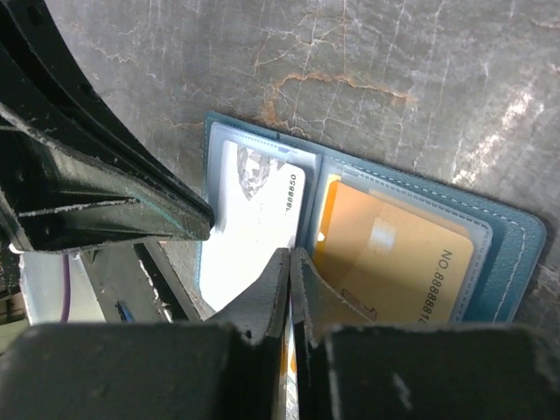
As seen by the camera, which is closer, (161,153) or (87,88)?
(87,88)

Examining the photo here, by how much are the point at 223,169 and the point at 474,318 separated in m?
0.126

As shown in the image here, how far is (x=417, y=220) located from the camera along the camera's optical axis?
114 mm

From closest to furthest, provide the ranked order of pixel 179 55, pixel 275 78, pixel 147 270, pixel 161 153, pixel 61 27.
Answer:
pixel 275 78
pixel 179 55
pixel 161 153
pixel 147 270
pixel 61 27

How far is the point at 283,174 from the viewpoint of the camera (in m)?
0.154

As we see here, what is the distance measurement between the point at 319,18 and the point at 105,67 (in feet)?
0.788

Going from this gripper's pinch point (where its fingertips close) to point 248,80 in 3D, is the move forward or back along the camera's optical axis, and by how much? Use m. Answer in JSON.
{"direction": "forward", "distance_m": 0.026}

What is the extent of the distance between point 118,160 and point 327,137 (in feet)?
0.291

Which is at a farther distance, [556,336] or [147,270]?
[147,270]

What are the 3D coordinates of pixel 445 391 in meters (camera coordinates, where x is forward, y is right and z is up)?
(0.029, 0.013, -0.014)

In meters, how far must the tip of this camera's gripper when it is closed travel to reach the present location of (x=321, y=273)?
0.014

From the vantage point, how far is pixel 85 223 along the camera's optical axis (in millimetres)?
184

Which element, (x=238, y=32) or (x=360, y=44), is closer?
(x=360, y=44)

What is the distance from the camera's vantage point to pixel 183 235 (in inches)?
7.19

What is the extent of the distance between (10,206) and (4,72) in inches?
2.13

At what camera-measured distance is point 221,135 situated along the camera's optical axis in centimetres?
18.6

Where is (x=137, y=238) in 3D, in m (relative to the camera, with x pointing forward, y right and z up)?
(0.182, -0.068, -0.014)

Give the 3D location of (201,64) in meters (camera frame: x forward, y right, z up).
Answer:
(0.204, -0.042, 0.078)

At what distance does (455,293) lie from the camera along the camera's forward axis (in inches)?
4.20

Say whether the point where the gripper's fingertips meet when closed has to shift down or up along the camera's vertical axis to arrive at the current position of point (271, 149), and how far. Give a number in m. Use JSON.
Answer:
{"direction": "up", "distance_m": 0.043}

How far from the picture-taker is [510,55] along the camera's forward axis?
9.3 cm

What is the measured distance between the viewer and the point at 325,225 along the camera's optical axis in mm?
141

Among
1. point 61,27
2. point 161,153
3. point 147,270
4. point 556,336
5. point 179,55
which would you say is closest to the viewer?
point 556,336

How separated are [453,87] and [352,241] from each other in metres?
0.058

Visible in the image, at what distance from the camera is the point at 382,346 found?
0.032 meters

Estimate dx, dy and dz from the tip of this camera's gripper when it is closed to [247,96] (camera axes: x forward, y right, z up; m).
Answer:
(0.027, -0.020, 0.070)

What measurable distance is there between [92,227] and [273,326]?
143 mm
